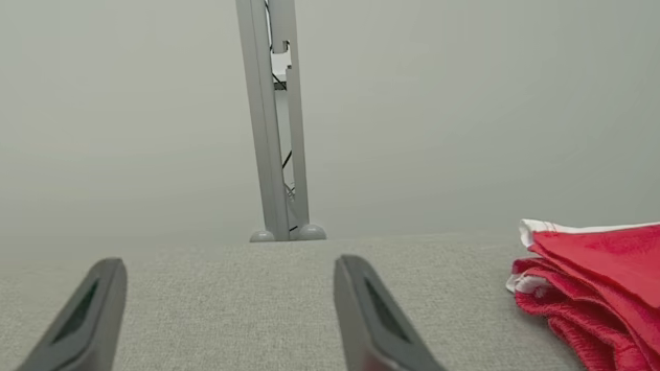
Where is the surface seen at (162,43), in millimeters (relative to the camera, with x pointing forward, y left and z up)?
(667, 220, 189)

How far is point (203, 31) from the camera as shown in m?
0.666

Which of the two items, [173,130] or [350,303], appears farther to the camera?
[173,130]

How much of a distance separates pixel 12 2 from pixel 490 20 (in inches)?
23.95

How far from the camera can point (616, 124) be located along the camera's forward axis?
73.4 cm

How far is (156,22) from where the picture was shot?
658mm

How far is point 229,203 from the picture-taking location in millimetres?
752

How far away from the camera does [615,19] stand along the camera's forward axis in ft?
2.256

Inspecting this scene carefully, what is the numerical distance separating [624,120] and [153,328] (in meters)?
0.651

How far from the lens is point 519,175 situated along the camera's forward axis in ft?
2.479

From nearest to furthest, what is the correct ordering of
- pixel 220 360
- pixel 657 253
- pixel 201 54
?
pixel 220 360 → pixel 657 253 → pixel 201 54

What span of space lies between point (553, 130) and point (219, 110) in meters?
0.432

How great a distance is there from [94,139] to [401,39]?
1.434ft

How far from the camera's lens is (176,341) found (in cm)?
31.1

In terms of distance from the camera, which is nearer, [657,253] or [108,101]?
[657,253]

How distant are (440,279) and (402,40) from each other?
0.392 meters

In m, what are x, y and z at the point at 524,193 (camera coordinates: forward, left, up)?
(0.766, -0.256, -0.013)

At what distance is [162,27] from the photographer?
661mm

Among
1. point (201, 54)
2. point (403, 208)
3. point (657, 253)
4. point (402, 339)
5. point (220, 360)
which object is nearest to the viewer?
point (402, 339)

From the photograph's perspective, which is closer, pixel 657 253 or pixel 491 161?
pixel 657 253

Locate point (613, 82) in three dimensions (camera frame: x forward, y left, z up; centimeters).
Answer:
(71.4, -33.6, 12.3)

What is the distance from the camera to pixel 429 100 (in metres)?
0.716

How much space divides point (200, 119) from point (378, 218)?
29.2 centimetres
